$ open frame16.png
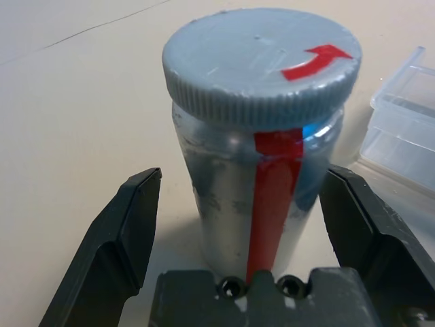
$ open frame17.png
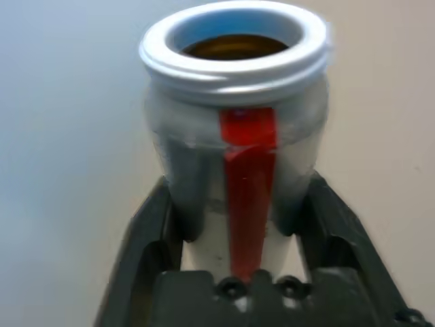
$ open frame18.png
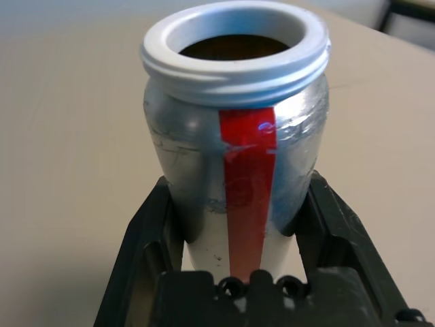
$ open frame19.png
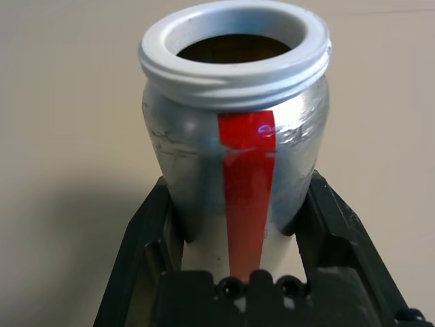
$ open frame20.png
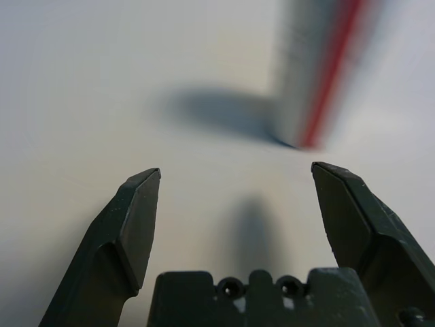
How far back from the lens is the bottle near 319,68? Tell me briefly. Close to 0.135 m.
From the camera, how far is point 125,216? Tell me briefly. The depth is 0.085 m.
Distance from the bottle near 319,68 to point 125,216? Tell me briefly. Around 0.115 m.
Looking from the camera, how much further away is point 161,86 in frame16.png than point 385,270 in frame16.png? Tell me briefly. Looks like 0.209 m.
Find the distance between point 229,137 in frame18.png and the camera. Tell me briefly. Its depth is about 0.058 m.
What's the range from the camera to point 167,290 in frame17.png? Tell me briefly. Approximately 0.062 m.
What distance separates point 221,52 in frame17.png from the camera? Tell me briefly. Approximately 0.082 m.
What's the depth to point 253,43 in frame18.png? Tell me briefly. It's 0.079 m away.
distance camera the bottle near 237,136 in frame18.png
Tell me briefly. 0.058 m.
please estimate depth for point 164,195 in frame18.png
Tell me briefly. Roughly 0.093 m.
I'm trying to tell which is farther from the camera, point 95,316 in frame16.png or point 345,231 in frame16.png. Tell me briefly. Farther: point 345,231 in frame16.png
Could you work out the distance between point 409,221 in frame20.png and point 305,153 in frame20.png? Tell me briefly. Estimated: 0.077 m.
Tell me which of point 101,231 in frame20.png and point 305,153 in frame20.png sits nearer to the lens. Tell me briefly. point 101,231 in frame20.png
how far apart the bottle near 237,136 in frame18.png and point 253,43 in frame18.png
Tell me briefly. ~0.037 m
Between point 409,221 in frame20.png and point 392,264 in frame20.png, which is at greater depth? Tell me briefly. Looks like point 409,221 in frame20.png.
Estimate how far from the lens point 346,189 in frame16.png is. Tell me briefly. Somewhere near 0.092 m.
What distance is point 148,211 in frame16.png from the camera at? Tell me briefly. I'd estimate 0.104 m.
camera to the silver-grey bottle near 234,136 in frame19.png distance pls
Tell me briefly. 0.060 m from the camera.
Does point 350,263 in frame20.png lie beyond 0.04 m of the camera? Yep
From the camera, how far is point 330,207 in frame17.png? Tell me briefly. 0.085 m from the camera.
